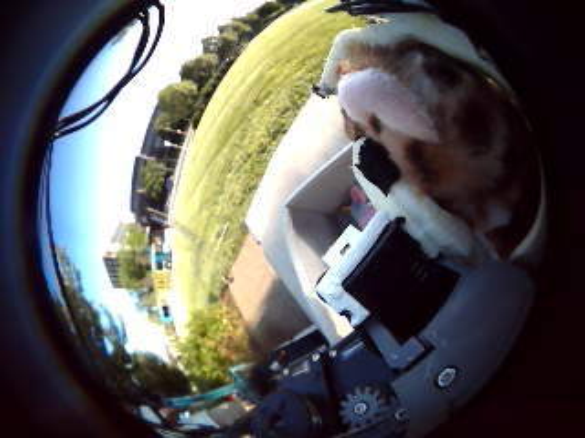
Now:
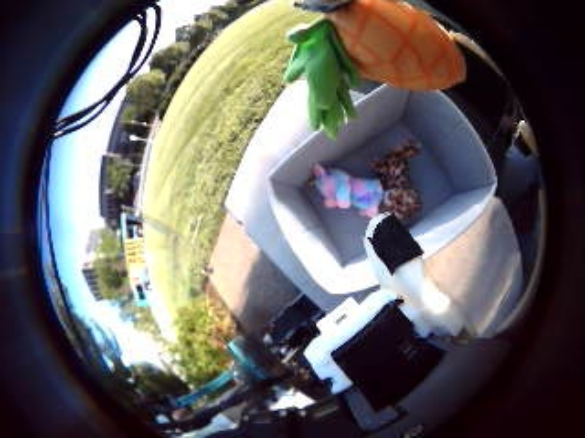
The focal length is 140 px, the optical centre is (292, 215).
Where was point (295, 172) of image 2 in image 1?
[322, 197]
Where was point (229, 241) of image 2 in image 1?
[251, 255]
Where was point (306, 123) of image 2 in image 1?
[336, 135]
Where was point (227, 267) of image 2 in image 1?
[247, 279]
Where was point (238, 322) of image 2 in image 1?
[252, 336]
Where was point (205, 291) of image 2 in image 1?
[223, 298]
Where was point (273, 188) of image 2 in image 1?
[289, 221]
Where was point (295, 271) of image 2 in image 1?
[314, 309]
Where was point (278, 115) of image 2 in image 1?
[304, 123]
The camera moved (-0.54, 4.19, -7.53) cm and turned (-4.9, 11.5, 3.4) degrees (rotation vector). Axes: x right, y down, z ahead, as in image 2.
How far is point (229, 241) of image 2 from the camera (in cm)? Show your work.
Match in image 1: (251, 255)
Lens distortion: small
Corrected for the turn = (251, 255) rotated by (4.9, -11.5, -3.4) degrees = (222, 248)
Parallax in x = 222 - 229 = -7 px, too small to triangulate
Depth by eye: about 144.4 cm
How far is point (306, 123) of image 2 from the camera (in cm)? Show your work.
Match in image 1: (336, 135)
Lens distortion: too large to triangulate
Depth by eye: about 37.8 cm
